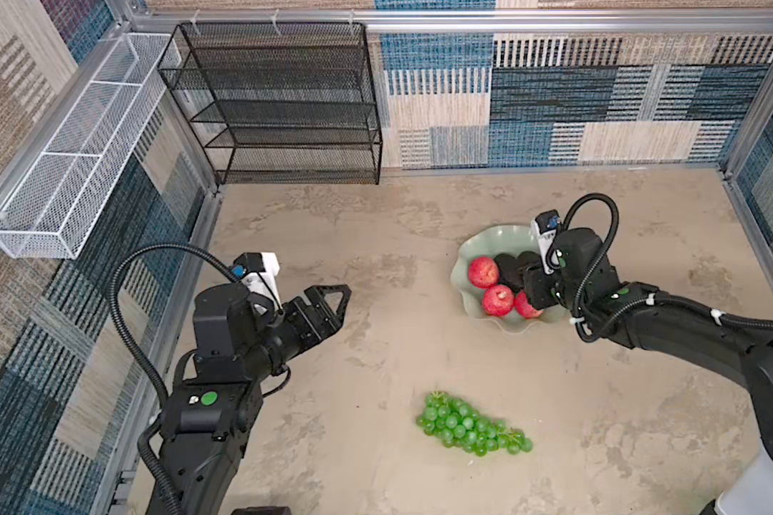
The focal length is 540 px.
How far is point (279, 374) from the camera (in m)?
0.67
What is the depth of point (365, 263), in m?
1.08
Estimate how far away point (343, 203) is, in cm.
118.3
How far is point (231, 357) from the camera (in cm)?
57.3
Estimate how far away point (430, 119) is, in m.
1.17
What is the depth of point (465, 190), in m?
1.21
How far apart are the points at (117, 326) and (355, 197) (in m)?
0.64
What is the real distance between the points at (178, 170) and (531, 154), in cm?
76.9
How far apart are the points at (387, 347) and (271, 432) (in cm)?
23.0
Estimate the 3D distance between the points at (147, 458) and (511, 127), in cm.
91.5
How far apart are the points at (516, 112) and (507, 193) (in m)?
0.17
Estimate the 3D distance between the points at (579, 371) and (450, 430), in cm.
25.8
